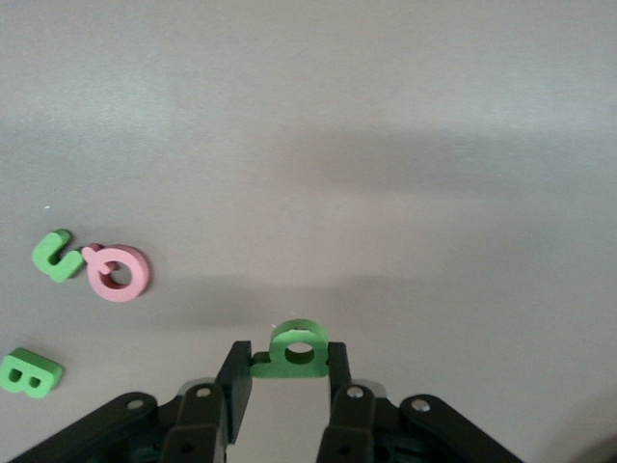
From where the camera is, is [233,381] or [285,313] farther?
[285,313]

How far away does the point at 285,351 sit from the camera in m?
0.149

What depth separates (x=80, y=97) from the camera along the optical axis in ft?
0.639

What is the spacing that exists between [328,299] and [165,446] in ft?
0.486

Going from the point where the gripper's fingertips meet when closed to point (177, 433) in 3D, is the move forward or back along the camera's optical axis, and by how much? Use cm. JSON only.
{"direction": "back", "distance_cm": 7.4}

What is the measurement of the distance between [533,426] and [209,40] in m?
0.317

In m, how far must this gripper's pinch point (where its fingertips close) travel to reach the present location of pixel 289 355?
0.020

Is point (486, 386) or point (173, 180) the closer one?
point (173, 180)

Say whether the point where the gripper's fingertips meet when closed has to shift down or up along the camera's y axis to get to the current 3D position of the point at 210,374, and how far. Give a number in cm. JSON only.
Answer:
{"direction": "down", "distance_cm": 2.7}

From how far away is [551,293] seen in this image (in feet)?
0.756

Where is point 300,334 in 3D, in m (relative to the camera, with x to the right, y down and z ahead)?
(-0.004, 0.038, 0.144)

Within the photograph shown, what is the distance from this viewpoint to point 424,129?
0.203m

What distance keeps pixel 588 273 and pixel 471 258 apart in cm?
7.5

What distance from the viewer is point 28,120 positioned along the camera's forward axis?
0.197m

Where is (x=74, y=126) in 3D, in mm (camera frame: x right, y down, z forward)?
(-127, -58, 198)

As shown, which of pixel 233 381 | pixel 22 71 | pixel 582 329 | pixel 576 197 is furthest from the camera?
pixel 582 329

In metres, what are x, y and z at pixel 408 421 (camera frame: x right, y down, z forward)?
(0.027, 0.052, 0.105)

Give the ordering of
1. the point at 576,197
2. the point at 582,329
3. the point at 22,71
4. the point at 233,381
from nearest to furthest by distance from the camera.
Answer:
the point at 233,381 < the point at 22,71 < the point at 576,197 < the point at 582,329

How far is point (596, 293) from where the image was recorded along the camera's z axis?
0.760ft

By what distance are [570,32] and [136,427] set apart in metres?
0.259

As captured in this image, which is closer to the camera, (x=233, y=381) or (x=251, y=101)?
(x=233, y=381)

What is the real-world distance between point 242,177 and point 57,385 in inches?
7.16

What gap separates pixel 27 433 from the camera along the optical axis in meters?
0.246

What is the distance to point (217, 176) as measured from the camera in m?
0.207

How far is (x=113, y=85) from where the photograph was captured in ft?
0.635

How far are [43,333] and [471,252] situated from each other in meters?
0.266

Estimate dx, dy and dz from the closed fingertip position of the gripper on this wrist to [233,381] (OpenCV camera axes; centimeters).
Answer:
(-1.6, -1.2, -3.7)
